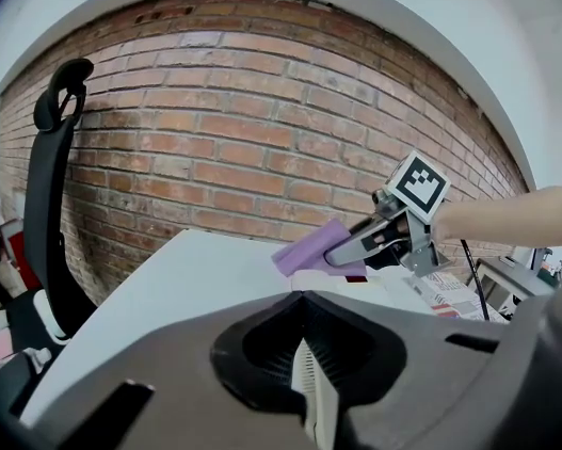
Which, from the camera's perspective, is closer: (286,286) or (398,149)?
(286,286)

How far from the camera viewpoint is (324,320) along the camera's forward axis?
0.265ft

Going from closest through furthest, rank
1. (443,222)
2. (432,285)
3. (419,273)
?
(443,222)
(419,273)
(432,285)

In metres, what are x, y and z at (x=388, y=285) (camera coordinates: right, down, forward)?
(0.258, 0.152, 0.331)

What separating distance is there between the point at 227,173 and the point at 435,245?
43.1cm

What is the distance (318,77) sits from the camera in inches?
11.70

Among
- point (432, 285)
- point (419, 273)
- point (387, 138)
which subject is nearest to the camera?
point (419, 273)

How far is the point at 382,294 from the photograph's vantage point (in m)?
0.20

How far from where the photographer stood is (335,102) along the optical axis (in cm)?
32.2

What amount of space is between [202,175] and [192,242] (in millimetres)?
165

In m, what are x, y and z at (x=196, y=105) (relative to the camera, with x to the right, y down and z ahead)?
(-0.212, -0.285, 0.314)

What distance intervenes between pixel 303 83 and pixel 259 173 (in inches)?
9.78

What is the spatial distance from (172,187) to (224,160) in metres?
0.16

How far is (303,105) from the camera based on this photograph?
324 millimetres

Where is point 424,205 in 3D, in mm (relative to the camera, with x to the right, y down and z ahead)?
(163, -20, 141)

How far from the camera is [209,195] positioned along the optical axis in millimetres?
395

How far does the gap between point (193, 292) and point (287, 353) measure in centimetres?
21.4

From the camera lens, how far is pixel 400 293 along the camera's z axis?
11.87 inches

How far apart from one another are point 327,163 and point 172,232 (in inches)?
18.50

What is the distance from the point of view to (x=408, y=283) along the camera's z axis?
0.34 m

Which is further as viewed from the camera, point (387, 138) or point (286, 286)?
point (387, 138)

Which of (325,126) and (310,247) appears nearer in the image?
(310,247)

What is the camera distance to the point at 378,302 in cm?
19.2
